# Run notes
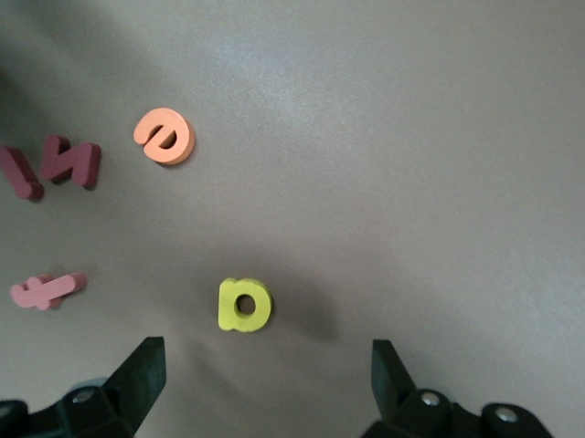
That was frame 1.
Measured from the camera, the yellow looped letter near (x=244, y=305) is 6.8 inches away.
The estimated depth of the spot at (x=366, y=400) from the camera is 6.9 inches.
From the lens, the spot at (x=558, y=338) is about 6.7 inches away.
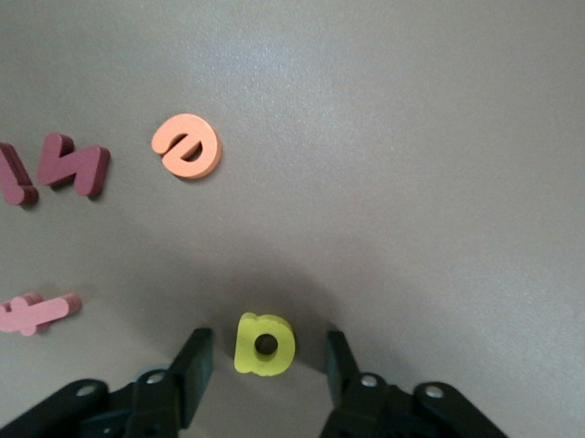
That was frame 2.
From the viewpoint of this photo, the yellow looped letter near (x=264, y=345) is 6.1 inches away.
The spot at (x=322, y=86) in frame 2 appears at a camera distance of 5.9 inches.
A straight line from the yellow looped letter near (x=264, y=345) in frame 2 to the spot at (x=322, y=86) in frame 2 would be 4.5 inches long.
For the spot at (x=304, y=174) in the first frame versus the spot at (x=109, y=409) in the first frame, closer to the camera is the spot at (x=109, y=409) in the first frame.
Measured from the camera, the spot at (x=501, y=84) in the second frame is 5.9 inches away.
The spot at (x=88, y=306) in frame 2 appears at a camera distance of 6.1 inches.
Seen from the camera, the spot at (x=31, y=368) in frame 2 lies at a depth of 6.2 inches.
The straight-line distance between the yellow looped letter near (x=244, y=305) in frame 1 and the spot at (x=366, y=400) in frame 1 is 3.0 inches.
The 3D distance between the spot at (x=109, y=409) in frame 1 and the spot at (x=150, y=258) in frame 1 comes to 3.3 inches.
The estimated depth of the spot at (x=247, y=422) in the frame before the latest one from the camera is 7.0 inches.
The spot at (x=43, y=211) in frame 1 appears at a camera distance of 7.0 inches.
